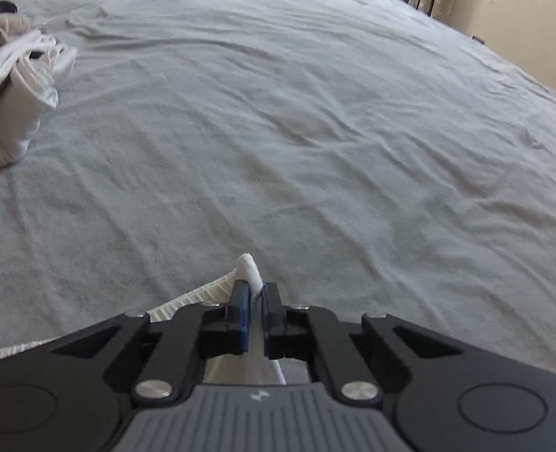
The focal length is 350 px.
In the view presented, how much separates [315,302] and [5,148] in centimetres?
25.7

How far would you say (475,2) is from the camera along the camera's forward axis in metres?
1.60

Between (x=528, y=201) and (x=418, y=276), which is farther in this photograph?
(x=528, y=201)

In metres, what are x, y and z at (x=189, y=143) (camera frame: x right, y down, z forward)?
(-0.072, -0.067, 0.274)

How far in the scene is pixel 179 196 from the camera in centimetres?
23.4

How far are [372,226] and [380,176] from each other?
0.205ft

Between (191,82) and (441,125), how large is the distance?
0.991 ft

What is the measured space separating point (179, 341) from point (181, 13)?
1.967ft

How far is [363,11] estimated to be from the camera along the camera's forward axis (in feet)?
2.52

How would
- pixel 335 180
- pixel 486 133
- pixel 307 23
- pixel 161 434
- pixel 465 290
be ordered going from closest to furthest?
pixel 161 434 → pixel 465 290 → pixel 335 180 → pixel 486 133 → pixel 307 23

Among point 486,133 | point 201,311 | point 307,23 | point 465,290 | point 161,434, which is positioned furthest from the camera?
point 307,23

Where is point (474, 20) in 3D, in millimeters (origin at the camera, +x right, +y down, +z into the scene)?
(1265, -1260, 1674)

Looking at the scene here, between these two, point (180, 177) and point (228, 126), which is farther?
point (228, 126)

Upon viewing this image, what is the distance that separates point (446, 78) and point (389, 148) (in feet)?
1.11

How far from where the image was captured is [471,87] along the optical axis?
54.3cm

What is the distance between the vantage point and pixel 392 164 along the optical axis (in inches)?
12.12

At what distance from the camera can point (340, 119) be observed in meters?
0.34

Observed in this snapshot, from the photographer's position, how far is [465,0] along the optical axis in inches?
64.77

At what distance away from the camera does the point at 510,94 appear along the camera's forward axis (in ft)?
1.94

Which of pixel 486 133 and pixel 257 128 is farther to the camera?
pixel 486 133

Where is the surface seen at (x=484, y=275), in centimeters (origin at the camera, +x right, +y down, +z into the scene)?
(16.4, 4.1, 24.2)

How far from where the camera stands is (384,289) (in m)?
0.22

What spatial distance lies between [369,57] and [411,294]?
43.2 centimetres
